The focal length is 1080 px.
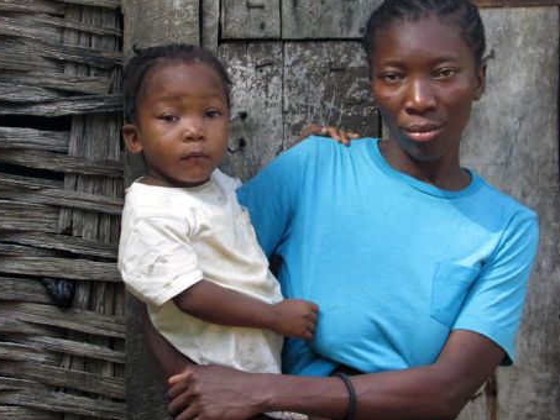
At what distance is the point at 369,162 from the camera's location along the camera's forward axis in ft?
8.96

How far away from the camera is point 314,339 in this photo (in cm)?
257

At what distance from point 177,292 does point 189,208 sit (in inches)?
8.4

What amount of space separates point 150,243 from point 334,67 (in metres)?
1.14

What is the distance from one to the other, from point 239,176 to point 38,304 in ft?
2.30

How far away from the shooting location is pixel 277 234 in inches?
107

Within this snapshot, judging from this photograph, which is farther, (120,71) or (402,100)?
(120,71)

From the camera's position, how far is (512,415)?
3.34 metres

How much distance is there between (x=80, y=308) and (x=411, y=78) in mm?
1270

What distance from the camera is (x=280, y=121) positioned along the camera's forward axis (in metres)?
3.28

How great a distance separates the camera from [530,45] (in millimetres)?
3290

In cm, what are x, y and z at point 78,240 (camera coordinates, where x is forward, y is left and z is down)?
(322, 59, 9)

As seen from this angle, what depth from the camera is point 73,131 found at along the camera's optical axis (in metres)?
3.23

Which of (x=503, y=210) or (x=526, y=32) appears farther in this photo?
(x=526, y=32)

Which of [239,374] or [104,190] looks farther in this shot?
[104,190]

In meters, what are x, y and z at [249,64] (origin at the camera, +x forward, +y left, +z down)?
(3.26, 0.09, -0.44)

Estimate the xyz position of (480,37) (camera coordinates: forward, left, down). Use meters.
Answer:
(2.72, -0.50, -0.43)

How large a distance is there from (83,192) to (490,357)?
134 cm

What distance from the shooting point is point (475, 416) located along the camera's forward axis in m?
3.35

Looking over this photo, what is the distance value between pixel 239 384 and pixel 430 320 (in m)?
0.49

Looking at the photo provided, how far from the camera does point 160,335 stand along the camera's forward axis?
99.3 inches
